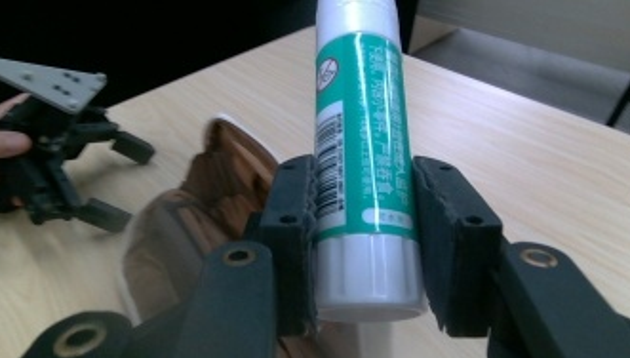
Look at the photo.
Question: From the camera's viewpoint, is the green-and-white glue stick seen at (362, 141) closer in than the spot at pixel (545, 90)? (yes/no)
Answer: yes

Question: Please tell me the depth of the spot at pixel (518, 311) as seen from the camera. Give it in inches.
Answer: ~2.5 in

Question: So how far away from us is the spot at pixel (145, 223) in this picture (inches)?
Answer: ~12.6 in

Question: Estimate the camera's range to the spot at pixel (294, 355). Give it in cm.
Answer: ~27.4 cm

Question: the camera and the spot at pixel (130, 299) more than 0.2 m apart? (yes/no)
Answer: yes

